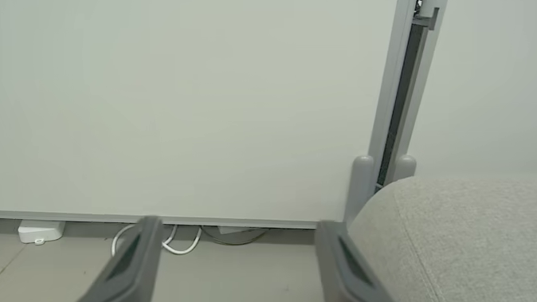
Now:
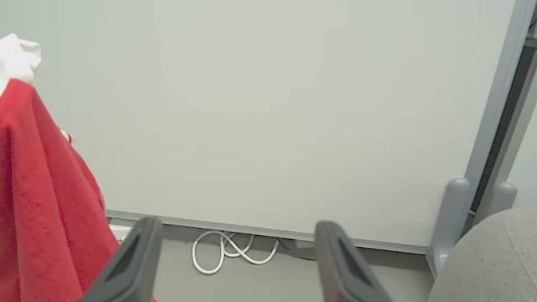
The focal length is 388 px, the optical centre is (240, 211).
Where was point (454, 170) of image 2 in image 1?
[358, 147]
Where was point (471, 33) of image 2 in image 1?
[362, 13]
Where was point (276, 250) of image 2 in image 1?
[199, 238]
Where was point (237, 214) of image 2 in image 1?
[155, 205]
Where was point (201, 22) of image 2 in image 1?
[93, 5]
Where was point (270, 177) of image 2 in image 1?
[184, 164]
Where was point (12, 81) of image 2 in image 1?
moved
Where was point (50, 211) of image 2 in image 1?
moved
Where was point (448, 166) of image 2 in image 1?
[351, 144]
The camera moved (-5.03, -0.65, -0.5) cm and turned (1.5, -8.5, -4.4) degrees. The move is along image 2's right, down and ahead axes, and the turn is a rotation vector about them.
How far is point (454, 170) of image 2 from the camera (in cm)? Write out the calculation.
In image 1: (358, 147)
Lens distortion: small
With the camera's turn undone = (358, 147) rotated by (-1.5, 8.5, 4.4) degrees = (428, 166)
Disparity in x = 428 - 454 = -26 px
Pixels from centre = 428 - 240 = 188 px
Depth = (focal length · move right - pixels from centre · move ahead) / disparity = (388 · (-5.03) - 188 · (-0.5)) / (-26) = (-1951.64 - (-94)) / (-26) = -1857.64 / (-26) = 71.4 cm
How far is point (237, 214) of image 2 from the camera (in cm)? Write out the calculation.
In image 1: (155, 205)
Lens distortion: small
With the camera's turn undone = (155, 205) rotated by (-1.5, 8.5, 4.4) degrees = (214, 211)
Disparity in x = 214 - 237 = -23 px
Pixels from centre = 214 - 240 = -26 px
Depth = (focal length · move right - pixels from centre · move ahead) / disparity = (388 · (-5.03) - (-26) · (-0.5)) / (-23) = (-1951.64 - 13) / (-23) = -1964.64 / (-23) = 85.4 cm
